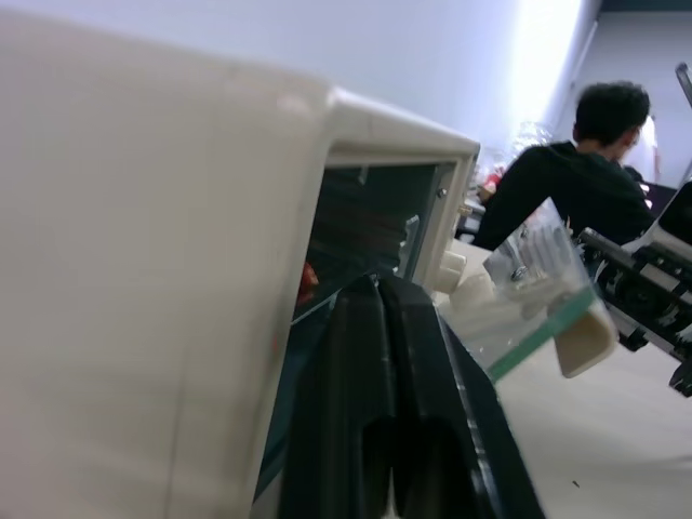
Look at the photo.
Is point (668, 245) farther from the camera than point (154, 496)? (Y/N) Y
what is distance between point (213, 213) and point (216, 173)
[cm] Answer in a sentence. A straight line from point (213, 213) to point (216, 173) would be 0.8 centimeters long.
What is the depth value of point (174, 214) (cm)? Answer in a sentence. Measured from the camera, point (174, 214) is 8.8 centimeters away.
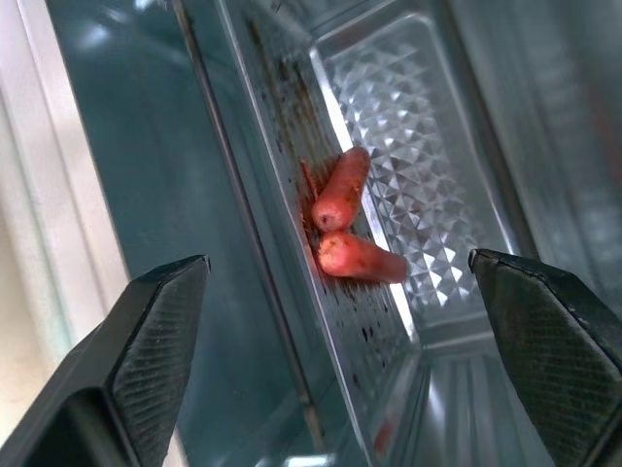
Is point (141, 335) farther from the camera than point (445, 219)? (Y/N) N
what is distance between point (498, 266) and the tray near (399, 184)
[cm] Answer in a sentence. A straight line from point (498, 266) to the tray near (399, 184) would be 27.5 centimeters long.
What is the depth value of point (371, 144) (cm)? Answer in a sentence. Measured from the camera, point (371, 144) is 36.1 centimeters away.
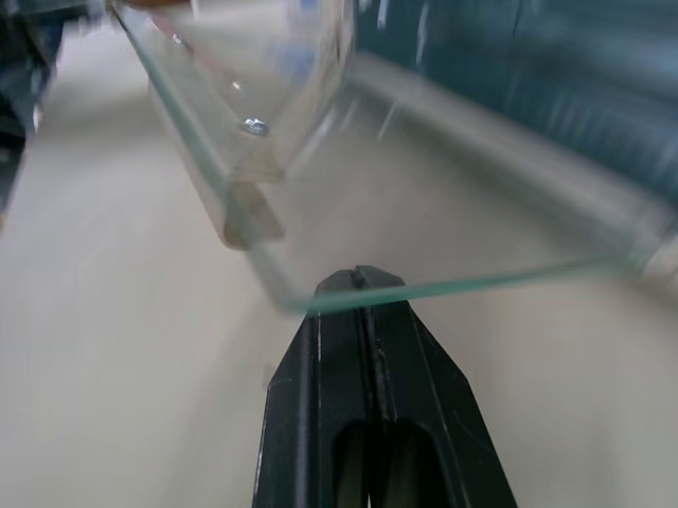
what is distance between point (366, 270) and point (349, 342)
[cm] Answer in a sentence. A straight line from point (366, 270) to point (349, 342) would be 2.4 centimeters long.
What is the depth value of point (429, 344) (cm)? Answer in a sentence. Measured from the camera, point (429, 344) is 6.8 centimeters away.
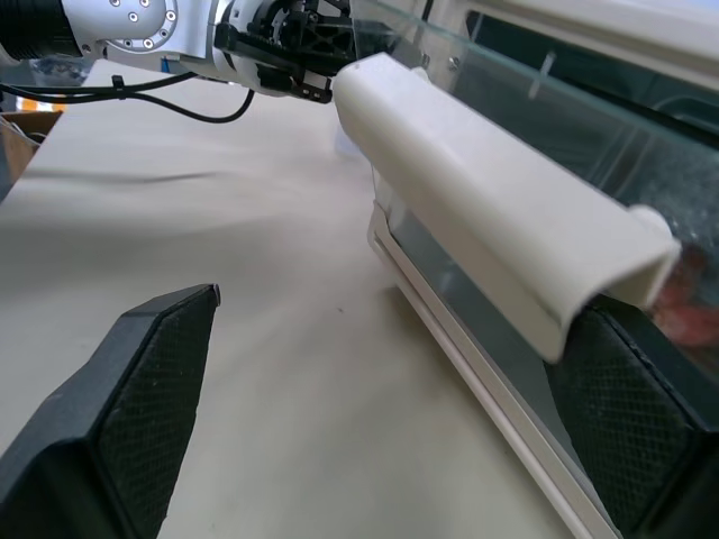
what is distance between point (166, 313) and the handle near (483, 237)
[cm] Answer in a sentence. A straight line from point (166, 313) to the handle near (483, 237) would be 6.0 centimeters long.
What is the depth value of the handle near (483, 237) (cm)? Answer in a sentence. Measured from the camera, the handle near (483, 237) is 8.7 centimeters away.
